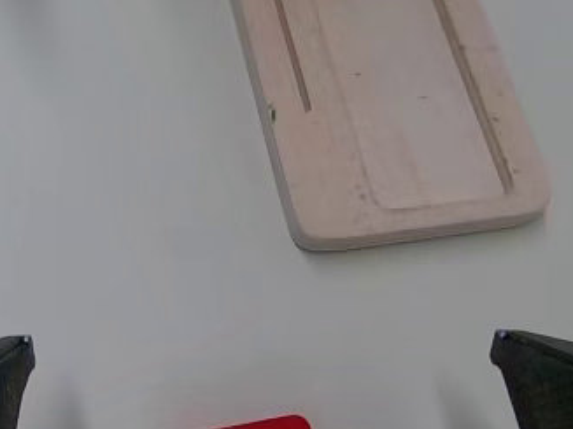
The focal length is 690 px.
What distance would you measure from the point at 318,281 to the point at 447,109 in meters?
0.05

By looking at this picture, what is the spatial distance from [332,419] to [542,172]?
78 mm

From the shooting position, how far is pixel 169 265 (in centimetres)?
15.0

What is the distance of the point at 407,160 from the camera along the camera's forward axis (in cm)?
16.5

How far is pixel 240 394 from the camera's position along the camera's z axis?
0.14m

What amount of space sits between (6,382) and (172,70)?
10.2 cm

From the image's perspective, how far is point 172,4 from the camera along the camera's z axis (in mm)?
179

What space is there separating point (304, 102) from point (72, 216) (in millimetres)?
59

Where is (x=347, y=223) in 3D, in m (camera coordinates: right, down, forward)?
(0.013, 0.002, 0.154)

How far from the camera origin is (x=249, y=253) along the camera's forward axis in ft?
0.51

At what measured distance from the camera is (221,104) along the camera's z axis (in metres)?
0.17

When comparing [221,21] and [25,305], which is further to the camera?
[221,21]

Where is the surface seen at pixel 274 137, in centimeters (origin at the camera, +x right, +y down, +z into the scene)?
(-0.3, -1.7, 16.1)

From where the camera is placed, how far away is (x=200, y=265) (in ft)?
0.49

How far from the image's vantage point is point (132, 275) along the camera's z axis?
14.7 cm

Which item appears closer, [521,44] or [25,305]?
[25,305]

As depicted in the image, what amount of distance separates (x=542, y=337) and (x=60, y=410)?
89 mm

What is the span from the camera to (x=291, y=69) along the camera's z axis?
0.555ft

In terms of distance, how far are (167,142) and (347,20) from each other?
0.06 meters

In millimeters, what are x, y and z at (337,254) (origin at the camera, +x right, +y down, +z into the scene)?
(11, 9, 157)
